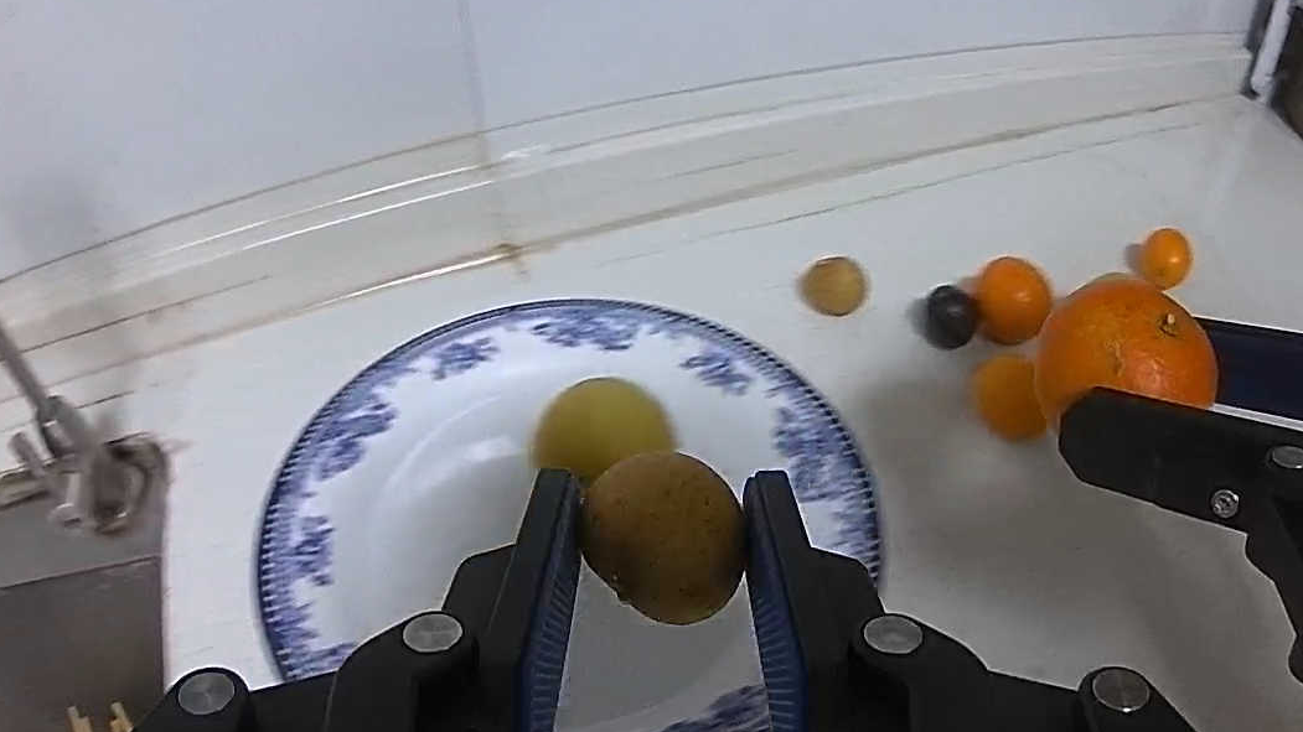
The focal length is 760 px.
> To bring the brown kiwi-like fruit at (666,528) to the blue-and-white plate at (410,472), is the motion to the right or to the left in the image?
left
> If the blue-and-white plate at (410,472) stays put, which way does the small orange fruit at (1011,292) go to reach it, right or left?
left
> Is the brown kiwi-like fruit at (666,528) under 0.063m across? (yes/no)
yes
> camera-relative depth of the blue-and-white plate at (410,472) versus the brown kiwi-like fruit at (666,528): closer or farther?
farther
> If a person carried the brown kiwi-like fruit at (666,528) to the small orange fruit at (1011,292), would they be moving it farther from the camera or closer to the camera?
farther
